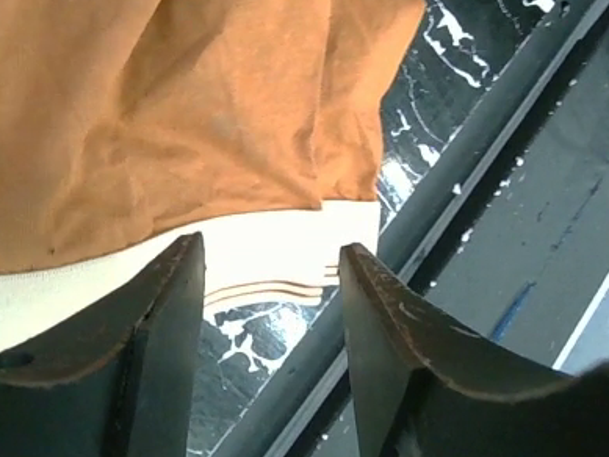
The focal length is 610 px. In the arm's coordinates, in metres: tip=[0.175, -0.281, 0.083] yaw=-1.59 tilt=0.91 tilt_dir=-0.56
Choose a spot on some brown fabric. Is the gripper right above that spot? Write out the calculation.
Brown fabric: pixel (157, 2)
Going straight down, the gripper lands at: (188, 222)
Offset right in the picture ≈ -0.013 m
Offset up in the picture ≈ 0.064 m
Picture right, in the arm's axes = (cos(yaw), sin(yaw)) = (cos(-1.59), sin(-1.59)) = (-0.019, -1.000)
Picture up, in the arm's axes = (-sin(yaw), cos(yaw)) = (1.000, -0.019)
Move = offset right × picture right + offset up × picture up = -0.013 × (-0.019, -1.000) + 0.064 × (1.000, -0.019) = (0.064, 0.012) m
Goal = tip + move = (0.175, -0.281) + (0.064, 0.012) = (0.239, -0.269) m
Distance to move = √(0.064² + 0.012²) = 0.065 m
Lined up (within 0.02 m)? 0.065 ≥ 0.02, so no
